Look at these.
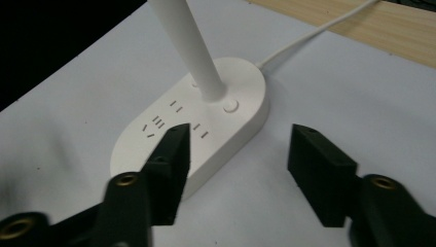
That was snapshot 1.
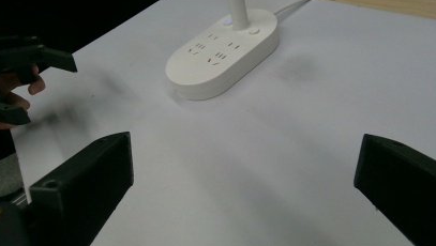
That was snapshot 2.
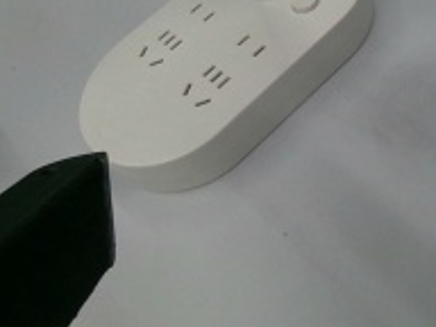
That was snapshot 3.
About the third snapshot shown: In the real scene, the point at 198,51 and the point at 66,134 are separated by 105 millimetres, point to point.
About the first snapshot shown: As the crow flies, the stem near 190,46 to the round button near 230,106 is 69 millimetres.
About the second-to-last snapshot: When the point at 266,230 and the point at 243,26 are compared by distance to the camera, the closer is the point at 266,230.
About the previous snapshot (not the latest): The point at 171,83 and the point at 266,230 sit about 215 millimetres from each other.
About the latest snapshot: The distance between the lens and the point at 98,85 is 279 millimetres.
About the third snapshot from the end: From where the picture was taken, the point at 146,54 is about 354 millimetres away.
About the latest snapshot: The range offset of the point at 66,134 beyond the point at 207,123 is 80 millimetres.
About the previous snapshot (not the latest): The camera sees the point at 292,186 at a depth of 209 millimetres.
